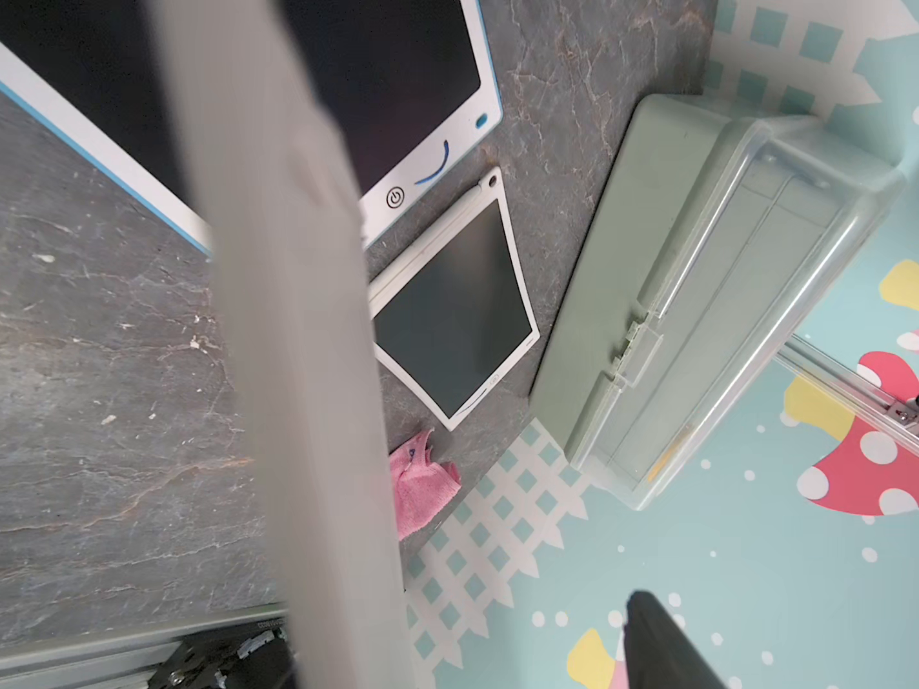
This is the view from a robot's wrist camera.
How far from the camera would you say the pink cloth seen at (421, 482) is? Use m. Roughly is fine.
0.48
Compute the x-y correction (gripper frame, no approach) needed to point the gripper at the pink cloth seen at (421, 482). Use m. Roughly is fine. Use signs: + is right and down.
[-0.08, 0.23]
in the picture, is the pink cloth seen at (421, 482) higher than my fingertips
yes
